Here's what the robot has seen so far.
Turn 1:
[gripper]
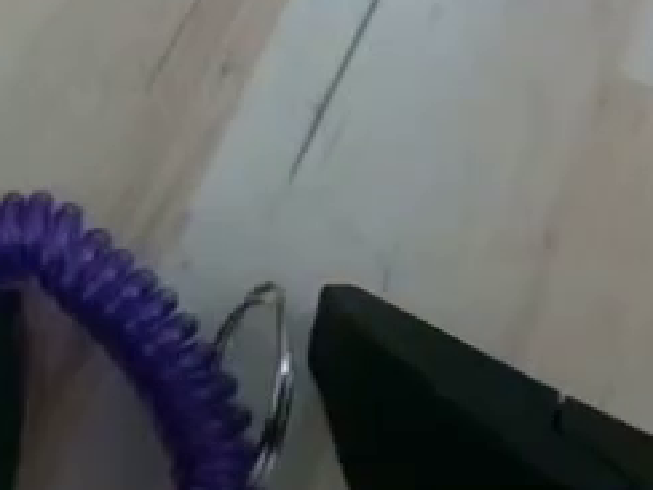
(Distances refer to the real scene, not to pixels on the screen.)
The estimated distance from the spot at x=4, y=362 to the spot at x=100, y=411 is 1.2 cm.
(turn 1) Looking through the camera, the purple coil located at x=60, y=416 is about 8.9 cm away.
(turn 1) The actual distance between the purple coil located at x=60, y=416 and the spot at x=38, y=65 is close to 4.3 cm.
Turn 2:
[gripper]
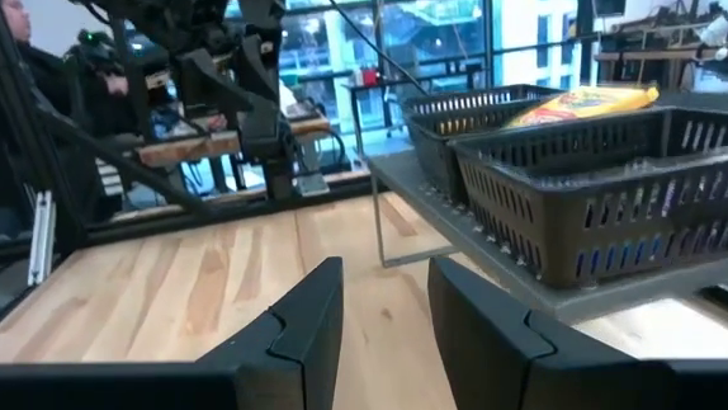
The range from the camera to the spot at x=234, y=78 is 48.2 cm.
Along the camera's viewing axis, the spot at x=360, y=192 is 76.3 cm out.
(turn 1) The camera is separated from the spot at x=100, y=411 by 9.0 cm.
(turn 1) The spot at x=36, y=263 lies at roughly 8.5 cm from the camera.
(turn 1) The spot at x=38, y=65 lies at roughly 10.2 cm from the camera.
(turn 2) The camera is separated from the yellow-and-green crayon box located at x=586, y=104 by 30.4 cm.
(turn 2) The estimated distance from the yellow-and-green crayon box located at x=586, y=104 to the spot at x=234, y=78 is 36.9 cm.
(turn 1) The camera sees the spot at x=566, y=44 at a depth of 11.4 cm.
